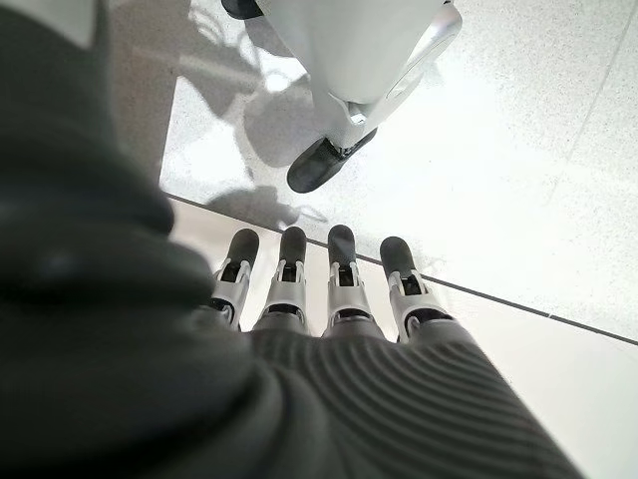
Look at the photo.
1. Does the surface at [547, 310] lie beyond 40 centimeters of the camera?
Yes
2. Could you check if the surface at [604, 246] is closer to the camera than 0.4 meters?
No
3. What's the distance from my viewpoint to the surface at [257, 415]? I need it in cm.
5.2 centimeters
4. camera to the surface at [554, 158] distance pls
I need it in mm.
501 millimeters
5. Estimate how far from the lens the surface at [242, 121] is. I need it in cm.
55.6 centimeters
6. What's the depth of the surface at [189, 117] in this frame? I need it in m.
0.573 meters
